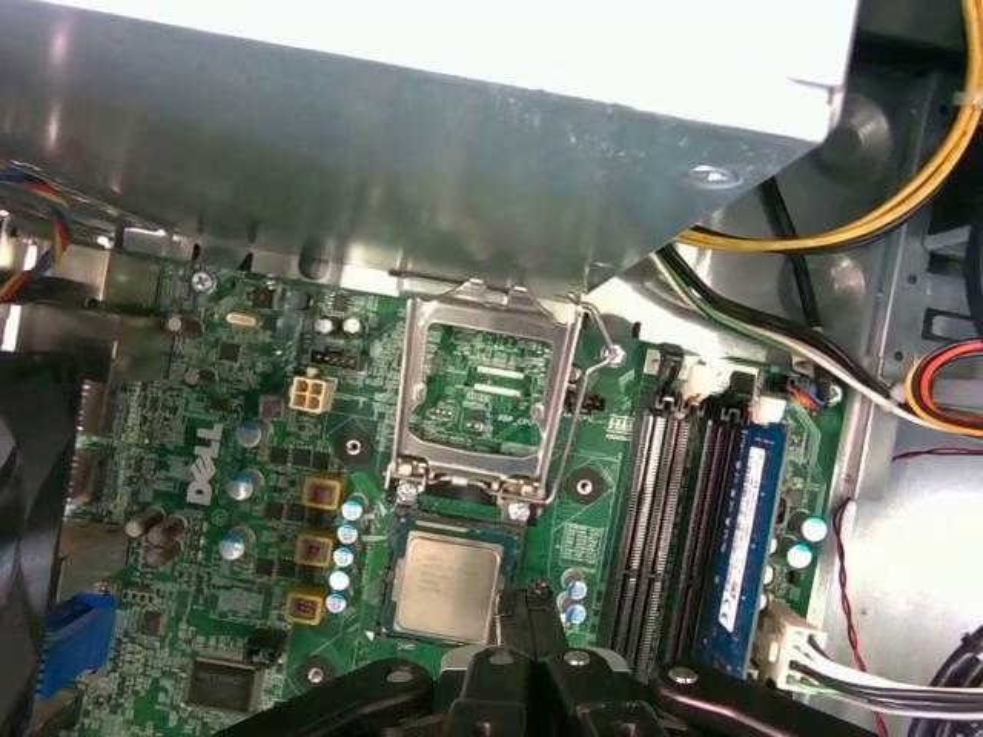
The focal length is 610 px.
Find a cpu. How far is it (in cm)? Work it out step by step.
Location: (446, 588)
Edges: (437, 637), (453, 538)
Size in pixels = sqrt((453 - 437)**2 + (637 - 538)**2) = 100 px
Actual size ~ 3.3 cm
Depth = focal length * actual size / size in pixels = 610 * 3.3 / 100 = 20.1 cm
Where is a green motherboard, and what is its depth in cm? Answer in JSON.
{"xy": [232, 384], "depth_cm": 19.4}
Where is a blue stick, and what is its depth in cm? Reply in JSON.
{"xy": [747, 539], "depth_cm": 17.4}
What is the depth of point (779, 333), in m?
0.193
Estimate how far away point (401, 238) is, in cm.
13.8
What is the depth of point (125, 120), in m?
0.084
